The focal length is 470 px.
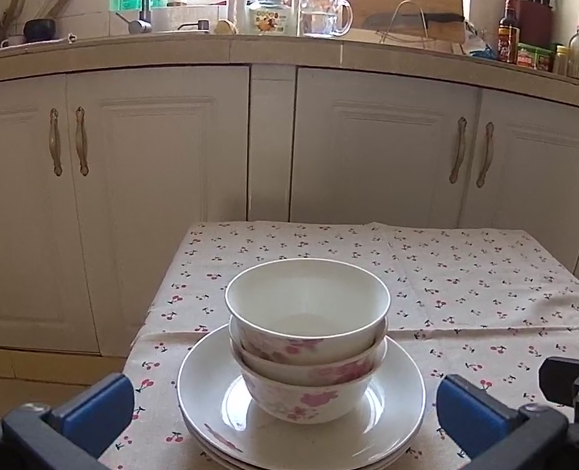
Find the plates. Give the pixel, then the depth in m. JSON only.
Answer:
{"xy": [301, 433], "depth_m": 0.301}

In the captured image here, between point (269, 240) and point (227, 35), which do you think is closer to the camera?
point (269, 240)

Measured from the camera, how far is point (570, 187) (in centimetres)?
96.4

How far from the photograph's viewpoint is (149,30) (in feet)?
3.574

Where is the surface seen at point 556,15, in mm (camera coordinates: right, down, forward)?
(813, -688, 1144)

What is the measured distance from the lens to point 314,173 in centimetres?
92.8

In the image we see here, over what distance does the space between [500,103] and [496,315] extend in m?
0.574

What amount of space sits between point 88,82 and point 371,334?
790mm

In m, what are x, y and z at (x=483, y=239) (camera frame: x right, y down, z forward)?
(0.304, 0.004, 0.691)

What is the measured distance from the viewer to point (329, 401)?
282 mm

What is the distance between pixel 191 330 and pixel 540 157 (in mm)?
861

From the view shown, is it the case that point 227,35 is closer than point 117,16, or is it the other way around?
point 227,35

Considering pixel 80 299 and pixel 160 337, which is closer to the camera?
pixel 160 337

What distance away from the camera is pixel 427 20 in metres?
1.171

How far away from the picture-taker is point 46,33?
3.782 ft

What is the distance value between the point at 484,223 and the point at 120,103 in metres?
0.811

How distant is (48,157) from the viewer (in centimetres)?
87.2

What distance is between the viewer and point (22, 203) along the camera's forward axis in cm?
90.5
